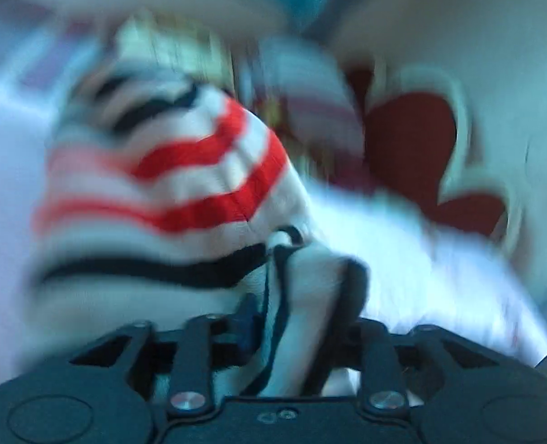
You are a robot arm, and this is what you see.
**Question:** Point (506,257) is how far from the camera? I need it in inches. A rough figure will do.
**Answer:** 39

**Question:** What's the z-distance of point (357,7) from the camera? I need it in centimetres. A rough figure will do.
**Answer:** 154

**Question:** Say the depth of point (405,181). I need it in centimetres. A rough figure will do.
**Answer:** 139

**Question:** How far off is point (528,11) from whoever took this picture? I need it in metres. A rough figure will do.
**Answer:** 0.97

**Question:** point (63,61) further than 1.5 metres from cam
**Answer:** No.

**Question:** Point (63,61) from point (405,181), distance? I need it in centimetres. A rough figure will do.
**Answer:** 143

